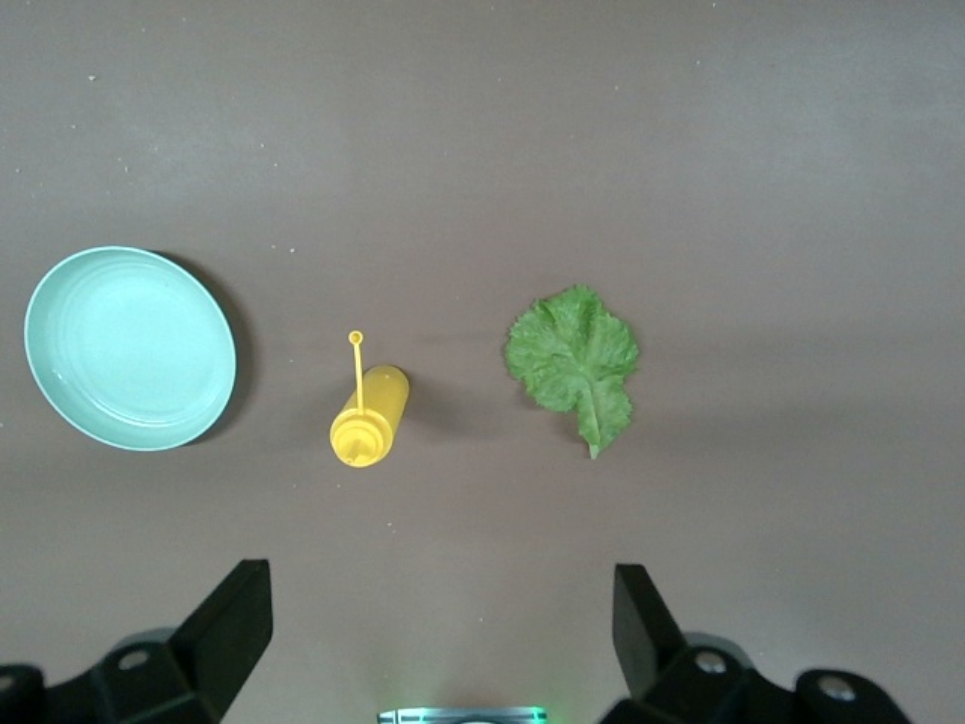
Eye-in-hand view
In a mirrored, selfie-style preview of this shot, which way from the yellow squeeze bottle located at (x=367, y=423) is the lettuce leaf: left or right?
Left
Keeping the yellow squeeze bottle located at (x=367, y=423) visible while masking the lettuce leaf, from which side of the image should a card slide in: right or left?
Right
